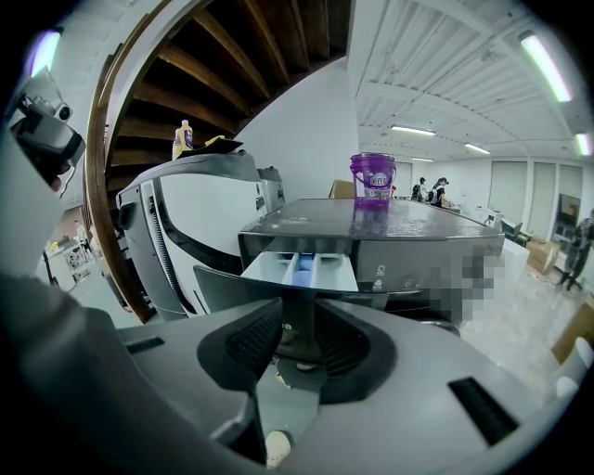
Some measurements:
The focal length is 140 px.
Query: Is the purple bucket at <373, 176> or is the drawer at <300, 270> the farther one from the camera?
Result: purple bucket
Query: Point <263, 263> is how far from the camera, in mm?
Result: 230
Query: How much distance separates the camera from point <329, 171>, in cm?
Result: 153.4
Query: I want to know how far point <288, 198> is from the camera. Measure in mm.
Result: 1634
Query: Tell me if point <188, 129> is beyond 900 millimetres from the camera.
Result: no
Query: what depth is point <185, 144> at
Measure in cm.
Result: 48.8
